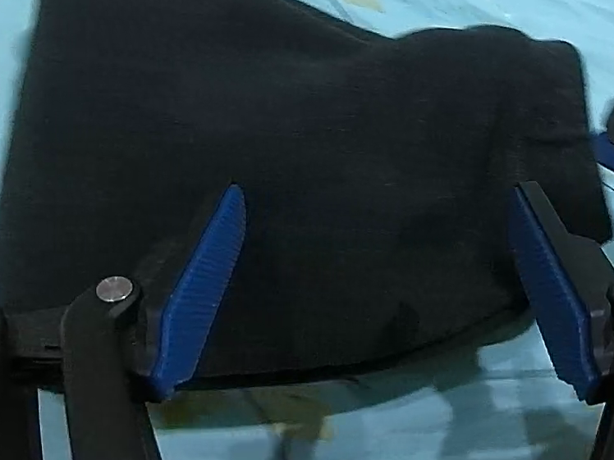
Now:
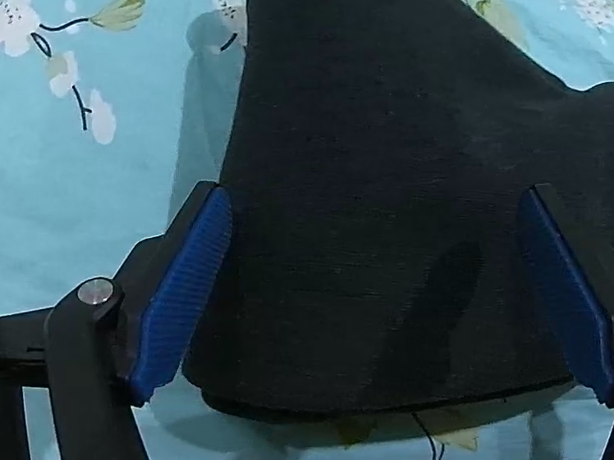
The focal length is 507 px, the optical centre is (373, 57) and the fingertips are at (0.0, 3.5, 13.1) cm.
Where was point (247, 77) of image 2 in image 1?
[29, 79]
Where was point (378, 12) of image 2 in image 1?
out of view
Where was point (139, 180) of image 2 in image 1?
out of view
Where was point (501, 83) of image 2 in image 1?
[277, 44]
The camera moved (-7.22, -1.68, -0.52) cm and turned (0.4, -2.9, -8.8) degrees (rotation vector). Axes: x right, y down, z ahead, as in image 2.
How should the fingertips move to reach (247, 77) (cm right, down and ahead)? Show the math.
Same point in image 1: (29, 79)
Lens distortion: too large to triangulate
Depth by eye: about 15.1 cm
Right of the camera = (x - centre x) * depth / focal length = (247 - 373) * 15.1 / 507 = -3.8 cm
Down from the camera = (y - centre y) * depth / focal length = (77 - 57) * 15.1 / 507 = 0.6 cm
Offset = (right, down, depth) - fingertips = (-3.8, 0.6, 15.1) - (0.0, 3.5, 13.1) = (-3.8, -2.9, 2.0) cm
Between the fingers? no
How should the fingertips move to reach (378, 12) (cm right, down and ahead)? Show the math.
Same point in image 1: out of view, so can't triangulate
Depth by eye: about 15.6 cm
Right of the camera = (x - centre x) * depth / focal length = (378 - 373) * 15.6 / 507 = 0.2 cm
Down from the camera = (y - centre y) * depth / focal length = (12 - 57) * 15.6 / 507 = -1.4 cm
Offset = (right, down, depth) - fingertips = (0.2, -1.4, 15.6) - (0.0, 3.5, 13.1) = (0.2, -4.9, 2.5) cm
Between the fingers? no
